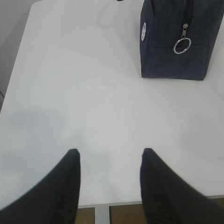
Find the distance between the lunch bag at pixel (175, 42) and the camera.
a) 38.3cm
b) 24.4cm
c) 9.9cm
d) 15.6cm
a

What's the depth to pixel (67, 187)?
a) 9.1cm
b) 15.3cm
a

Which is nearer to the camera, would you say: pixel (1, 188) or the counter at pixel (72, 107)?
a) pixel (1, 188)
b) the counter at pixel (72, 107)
a

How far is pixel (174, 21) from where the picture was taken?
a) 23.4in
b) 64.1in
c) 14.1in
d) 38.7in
c

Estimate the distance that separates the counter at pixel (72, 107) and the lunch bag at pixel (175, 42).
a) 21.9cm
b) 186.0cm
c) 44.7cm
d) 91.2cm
a

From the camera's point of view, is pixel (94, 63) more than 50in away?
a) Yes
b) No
b

